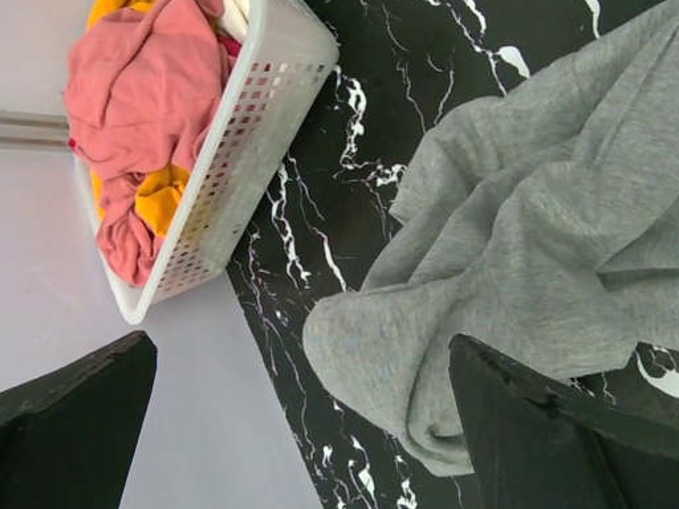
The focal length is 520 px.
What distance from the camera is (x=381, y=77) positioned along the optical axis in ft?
1.22

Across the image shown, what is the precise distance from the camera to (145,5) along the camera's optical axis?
435mm

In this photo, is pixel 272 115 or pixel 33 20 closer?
pixel 272 115

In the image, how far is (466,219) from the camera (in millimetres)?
247

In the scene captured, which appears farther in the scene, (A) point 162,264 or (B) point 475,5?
(A) point 162,264

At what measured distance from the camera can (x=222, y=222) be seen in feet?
1.50

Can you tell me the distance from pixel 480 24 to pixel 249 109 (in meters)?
0.16

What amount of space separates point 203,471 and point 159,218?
9.53 inches

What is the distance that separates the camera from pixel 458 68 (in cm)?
32.7

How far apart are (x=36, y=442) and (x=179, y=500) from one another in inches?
16.64

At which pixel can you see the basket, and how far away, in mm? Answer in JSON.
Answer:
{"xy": [253, 113], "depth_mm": 367}

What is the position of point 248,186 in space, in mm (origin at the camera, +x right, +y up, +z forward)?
(-79, 58, 445)

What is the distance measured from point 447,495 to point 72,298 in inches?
15.50

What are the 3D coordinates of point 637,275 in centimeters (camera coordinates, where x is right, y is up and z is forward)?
(12.9, -0.9, 23.1)

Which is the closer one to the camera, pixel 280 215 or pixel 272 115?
pixel 272 115

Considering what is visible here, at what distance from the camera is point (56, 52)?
524 mm

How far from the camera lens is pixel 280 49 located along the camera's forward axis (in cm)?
33.7

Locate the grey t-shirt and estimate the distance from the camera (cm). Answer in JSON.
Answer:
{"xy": [545, 232], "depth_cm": 22.0}

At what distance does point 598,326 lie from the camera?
0.655ft
